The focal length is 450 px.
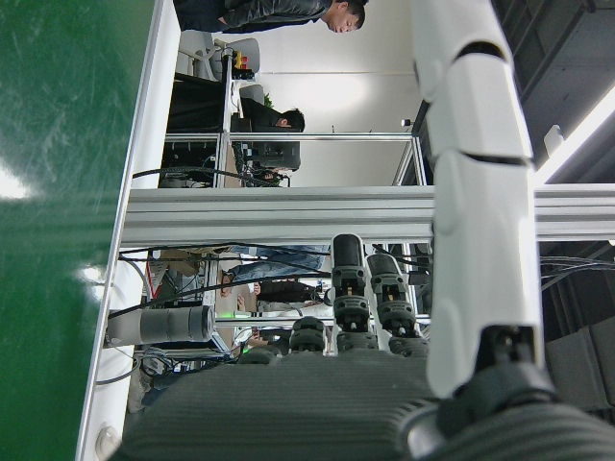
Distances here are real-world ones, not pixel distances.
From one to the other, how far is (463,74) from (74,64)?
0.248 meters

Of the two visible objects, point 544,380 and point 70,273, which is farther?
point 70,273

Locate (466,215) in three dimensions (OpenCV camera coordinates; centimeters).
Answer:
(2.6, -0.3, 7.3)

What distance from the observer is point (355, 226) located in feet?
1.556

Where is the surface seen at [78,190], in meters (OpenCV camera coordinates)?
(-0.134, -0.025, 0.260)

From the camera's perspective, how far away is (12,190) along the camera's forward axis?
19.4 cm

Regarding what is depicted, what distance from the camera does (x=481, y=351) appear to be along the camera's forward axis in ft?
0.224

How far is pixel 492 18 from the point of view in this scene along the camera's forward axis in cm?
8.3

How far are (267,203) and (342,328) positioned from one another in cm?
29.9

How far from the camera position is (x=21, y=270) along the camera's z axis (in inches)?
7.93

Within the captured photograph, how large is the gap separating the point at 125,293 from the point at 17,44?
2.990 ft

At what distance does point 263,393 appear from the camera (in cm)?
8.4

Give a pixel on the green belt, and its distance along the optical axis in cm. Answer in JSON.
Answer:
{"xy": [58, 192], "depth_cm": 23.5}

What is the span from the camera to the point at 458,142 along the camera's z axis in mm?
76

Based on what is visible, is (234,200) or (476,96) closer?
(476,96)

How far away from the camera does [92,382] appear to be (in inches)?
11.09

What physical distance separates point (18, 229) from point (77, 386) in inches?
4.32

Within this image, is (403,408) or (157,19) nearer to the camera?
(403,408)
